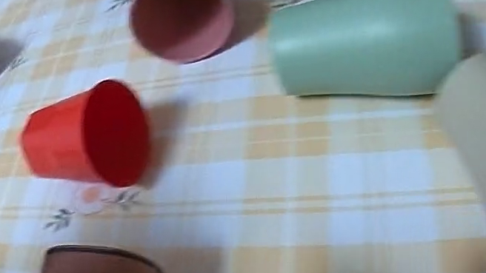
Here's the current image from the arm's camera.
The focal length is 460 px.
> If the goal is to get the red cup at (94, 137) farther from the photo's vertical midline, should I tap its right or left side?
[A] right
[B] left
A
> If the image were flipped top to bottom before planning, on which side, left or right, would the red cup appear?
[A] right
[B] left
B
